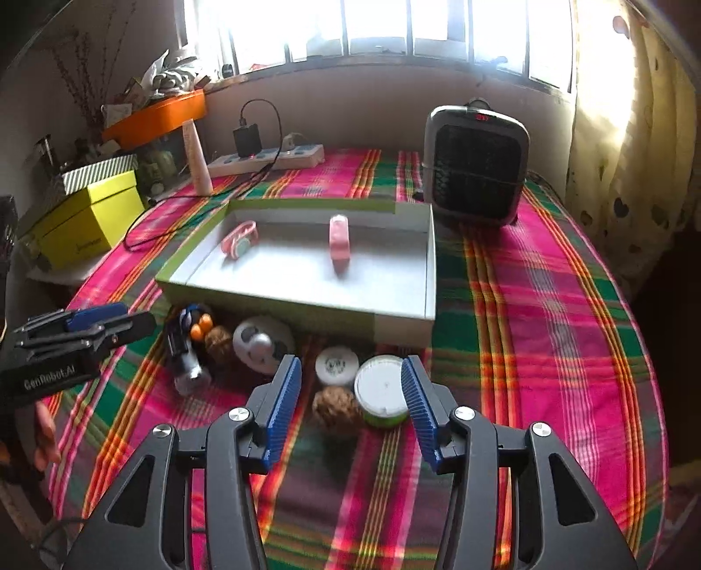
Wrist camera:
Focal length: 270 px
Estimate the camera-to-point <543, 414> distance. about 5.3 inches
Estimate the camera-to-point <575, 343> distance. about 6.6 inches
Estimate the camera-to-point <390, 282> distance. about 9.0 inches
